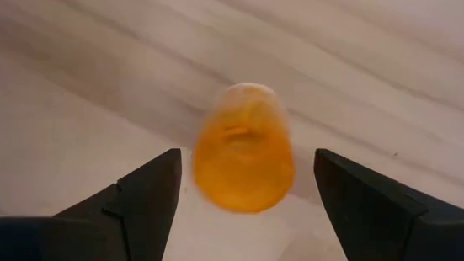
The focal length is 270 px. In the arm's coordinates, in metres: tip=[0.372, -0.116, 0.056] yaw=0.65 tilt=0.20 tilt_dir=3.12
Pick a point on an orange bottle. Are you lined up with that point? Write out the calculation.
Orange bottle: pixel (242, 147)
Spot straight below the gripper: (251, 159)
Gap right in the image ≈ -0.002 m
Gap up in the image ≈ 0.009 m
Image right, in the arm's axes = (cos(yaw), sin(yaw)) = (cos(0.65), sin(0.65)) = (0.796, 0.605)
Image up, in the arm's axes = (-sin(yaw), cos(yaw)) = (-0.605, 0.796)
Move = gap right · image right + gap up · image up = -0.002 · (0.796, 0.605) + 0.009 · (-0.605, 0.796) = (-0.007, 0.006) m
New position = tip + move = (0.372, -0.116) + (-0.007, 0.006) = (0.365, -0.110) m
Distance to move = √((-0.007)² + 0.006²) = 0.009 m
Lined up (within 0.02 m)? 0.009 < 0.02, so yes
